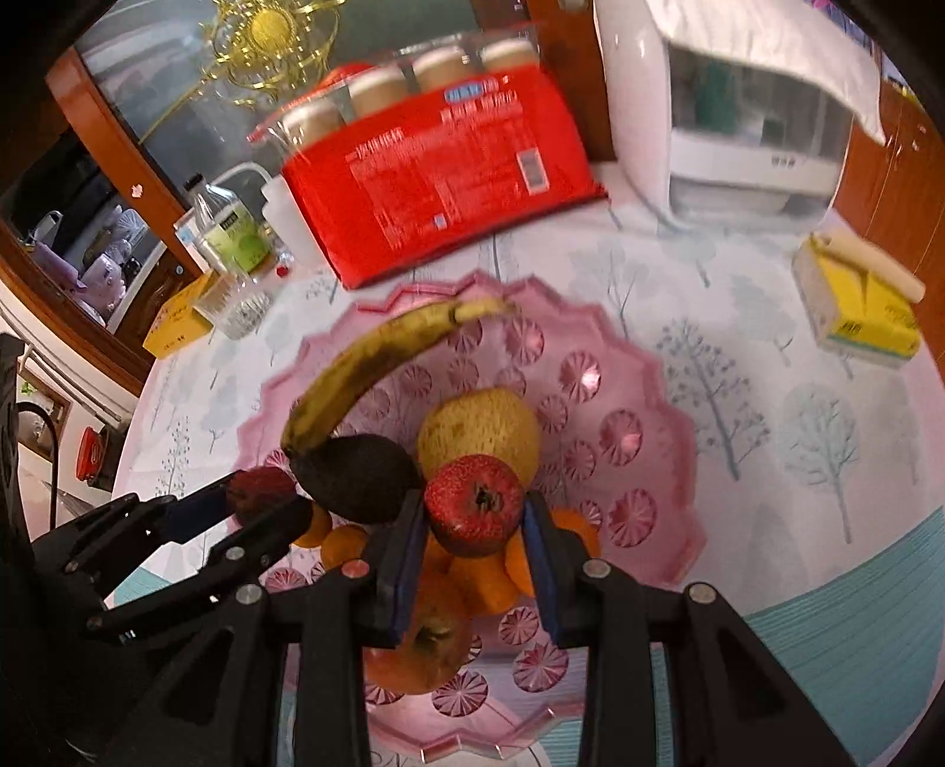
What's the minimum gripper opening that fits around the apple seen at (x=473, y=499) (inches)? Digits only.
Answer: 1.2
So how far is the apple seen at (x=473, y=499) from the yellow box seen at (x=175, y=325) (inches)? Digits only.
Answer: 22.3
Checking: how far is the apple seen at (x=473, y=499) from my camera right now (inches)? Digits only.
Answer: 4.1
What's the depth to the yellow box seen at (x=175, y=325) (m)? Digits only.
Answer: 0.403
